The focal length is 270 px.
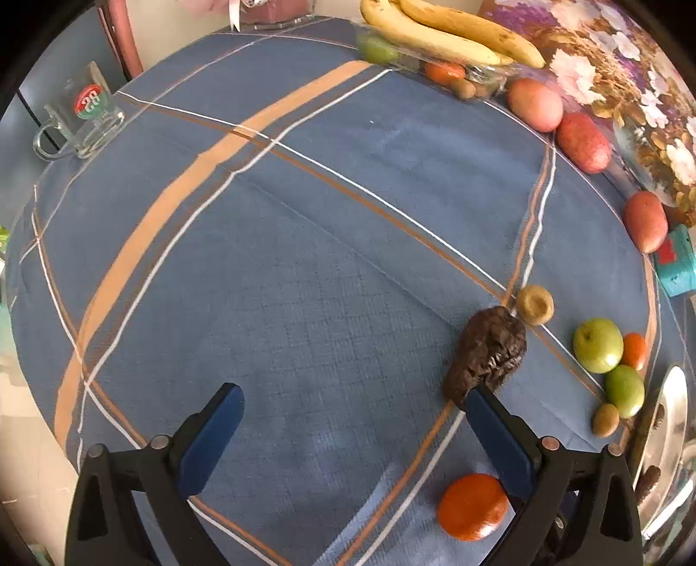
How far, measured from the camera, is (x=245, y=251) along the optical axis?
14.0 centimetres

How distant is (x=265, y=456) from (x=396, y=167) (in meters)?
0.192

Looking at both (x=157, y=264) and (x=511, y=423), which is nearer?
(x=511, y=423)

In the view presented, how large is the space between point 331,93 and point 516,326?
0.236 metres

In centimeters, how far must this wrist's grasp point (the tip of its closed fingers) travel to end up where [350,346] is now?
1.4

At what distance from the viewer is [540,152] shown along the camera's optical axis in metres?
0.190

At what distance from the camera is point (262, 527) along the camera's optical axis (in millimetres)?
101

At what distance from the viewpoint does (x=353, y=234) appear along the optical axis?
0.484ft

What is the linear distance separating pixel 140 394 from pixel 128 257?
0.302 ft

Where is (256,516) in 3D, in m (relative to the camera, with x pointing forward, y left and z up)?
(0.103, 0.051, -0.112)

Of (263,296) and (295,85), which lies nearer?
(263,296)

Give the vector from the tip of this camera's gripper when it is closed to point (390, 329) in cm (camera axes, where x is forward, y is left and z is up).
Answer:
(0.6, -2.0, 2.3)

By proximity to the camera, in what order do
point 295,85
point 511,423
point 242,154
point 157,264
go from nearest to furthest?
point 511,423, point 157,264, point 242,154, point 295,85

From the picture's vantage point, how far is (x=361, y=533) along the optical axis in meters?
0.105

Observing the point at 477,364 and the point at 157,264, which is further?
the point at 157,264

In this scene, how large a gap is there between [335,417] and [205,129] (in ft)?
0.780

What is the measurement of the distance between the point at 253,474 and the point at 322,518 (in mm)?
43

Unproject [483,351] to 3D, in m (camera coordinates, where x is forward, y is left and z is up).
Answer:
(0.113, -0.062, -0.021)

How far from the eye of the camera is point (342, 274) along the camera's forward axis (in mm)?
141

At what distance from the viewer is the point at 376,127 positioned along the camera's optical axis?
0.571ft

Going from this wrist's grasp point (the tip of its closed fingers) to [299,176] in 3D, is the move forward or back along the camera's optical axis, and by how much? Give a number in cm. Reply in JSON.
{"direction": "forward", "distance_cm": 2.5}

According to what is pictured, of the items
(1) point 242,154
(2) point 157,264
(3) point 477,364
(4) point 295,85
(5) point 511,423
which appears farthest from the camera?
(4) point 295,85

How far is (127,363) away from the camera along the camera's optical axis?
0.386 ft

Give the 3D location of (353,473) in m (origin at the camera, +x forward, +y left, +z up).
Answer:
(0.116, -0.001, -0.084)

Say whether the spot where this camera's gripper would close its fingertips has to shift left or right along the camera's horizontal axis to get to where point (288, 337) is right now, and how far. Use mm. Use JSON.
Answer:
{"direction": "left", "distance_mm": 32}

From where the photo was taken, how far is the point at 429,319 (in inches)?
5.48

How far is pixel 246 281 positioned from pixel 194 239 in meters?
0.048
